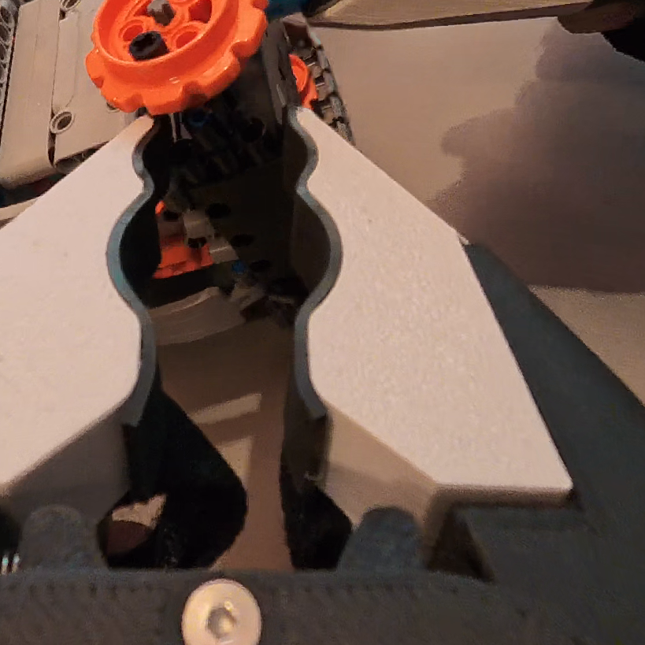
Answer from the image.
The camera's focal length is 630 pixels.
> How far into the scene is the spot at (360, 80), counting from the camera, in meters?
About 0.27 meters
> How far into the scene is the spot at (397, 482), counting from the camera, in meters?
About 0.07 meters
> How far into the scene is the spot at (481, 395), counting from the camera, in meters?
About 0.08 meters
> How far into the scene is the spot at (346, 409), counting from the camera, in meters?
About 0.07 meters
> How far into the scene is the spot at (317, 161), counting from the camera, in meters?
About 0.11 meters
